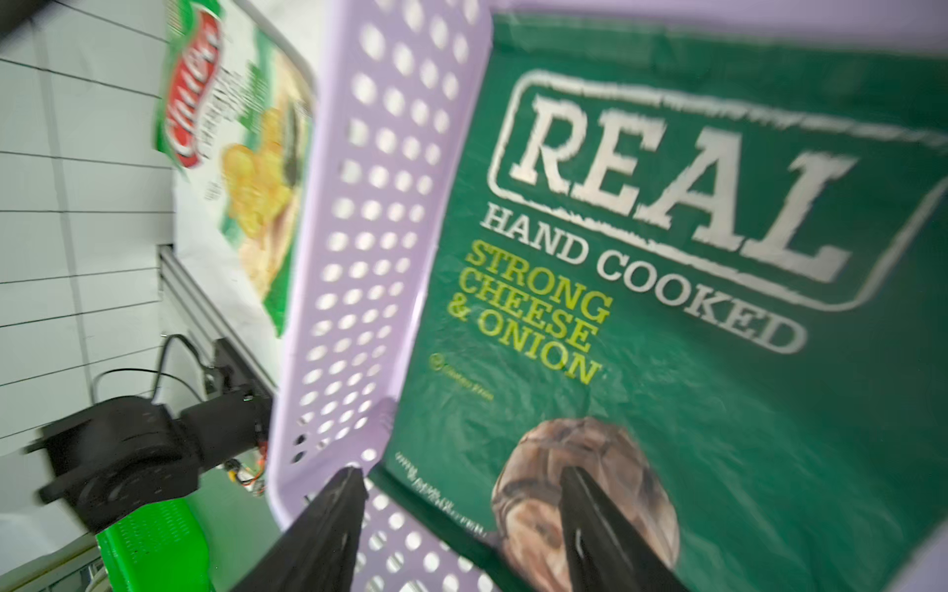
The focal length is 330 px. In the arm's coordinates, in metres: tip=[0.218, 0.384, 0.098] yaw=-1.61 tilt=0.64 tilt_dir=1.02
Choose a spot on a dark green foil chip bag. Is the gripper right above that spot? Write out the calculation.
Dark green foil chip bag: at (667, 333)
Spot straight below the gripper: (543, 395)
Gap right in the image ~ 0.045 m
Gap up in the image ~ 0.031 m
Image right, in the arm's axes = (cos(yaw), sin(yaw)) = (cos(-1.61), sin(-1.61)) = (-0.039, -0.999)
Image up, in the arm's axes = (-sin(yaw), cos(yaw)) = (0.999, -0.039)
Move = gap right * image right + gap up * image up = 0.045 * (-0.039, -0.999) + 0.031 * (0.999, -0.039) = (0.029, -0.046) m
Goal = tip + move = (0.218, 0.384) + (0.029, -0.046) = (0.247, 0.338) m
Length of the move = sqrt(0.029**2 + (-0.046)**2) = 0.054 m
Lined up (within 0.02 m)? 0.054 >= 0.02, so no
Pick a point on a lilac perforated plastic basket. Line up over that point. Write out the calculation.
Lilac perforated plastic basket: at (369, 205)
Spot straight below the gripper: (543, 395)
Gap right in the image ~ -0.074 m
Gap up in the image ~ 0.079 m
Image right, in the arm's axes = (cos(yaw), sin(yaw)) = (cos(-1.61), sin(-1.61)) = (-0.039, -0.999)
Image up, in the arm's axes = (-sin(yaw), cos(yaw)) = (0.999, -0.039)
Move = gap right * image right + gap up * image up = -0.074 * (-0.039, -0.999) + 0.079 * (0.999, -0.039) = (0.082, 0.071) m
Goal = tip + move = (0.218, 0.384) + (0.082, 0.071) = (0.300, 0.455) m
Length of the move = sqrt(0.082**2 + 0.071**2) = 0.108 m
Lined up before the move (within 0.02 m)? 0.108 >= 0.02, so no
